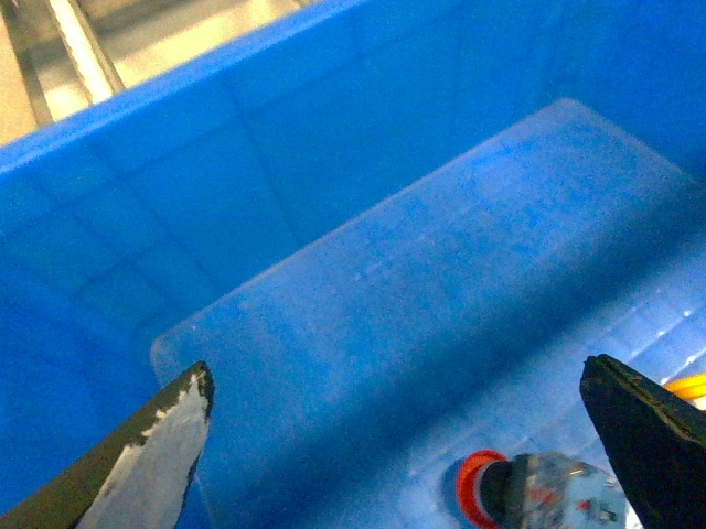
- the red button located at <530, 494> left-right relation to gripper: Right.
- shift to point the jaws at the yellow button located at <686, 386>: 174mm right, 109mm down.
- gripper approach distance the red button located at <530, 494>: 39mm.
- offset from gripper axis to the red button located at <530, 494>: 62mm right, 102mm down.
